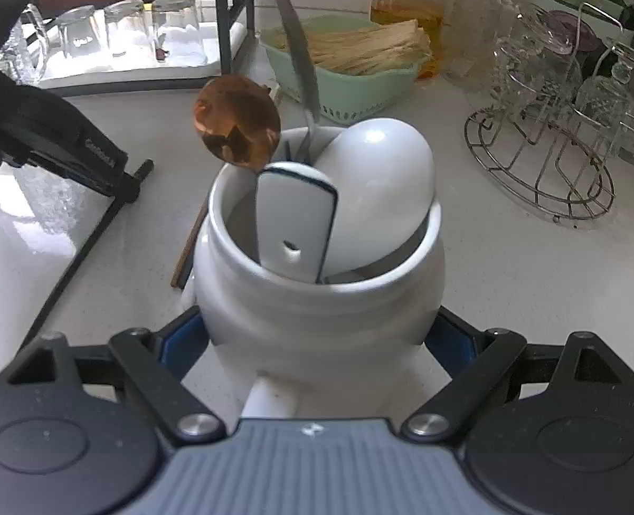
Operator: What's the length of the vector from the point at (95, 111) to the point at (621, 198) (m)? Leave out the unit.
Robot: 0.555
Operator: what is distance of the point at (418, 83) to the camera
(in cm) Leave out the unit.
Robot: 39.9
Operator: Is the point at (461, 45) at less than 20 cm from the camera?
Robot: no
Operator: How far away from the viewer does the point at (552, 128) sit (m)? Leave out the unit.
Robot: 0.356
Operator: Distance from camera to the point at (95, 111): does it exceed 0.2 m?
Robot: yes
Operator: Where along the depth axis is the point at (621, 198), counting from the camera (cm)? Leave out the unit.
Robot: 30.3
